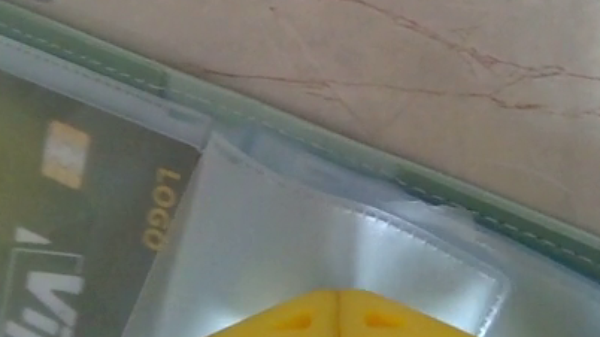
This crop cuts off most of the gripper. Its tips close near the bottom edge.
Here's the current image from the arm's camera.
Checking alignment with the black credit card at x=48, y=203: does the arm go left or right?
To reach the black credit card, the hand has to go left.

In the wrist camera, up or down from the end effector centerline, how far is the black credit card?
Aligning the fingers with the black credit card, as seen in the wrist camera, takes a vertical move of 0.005 metres up.

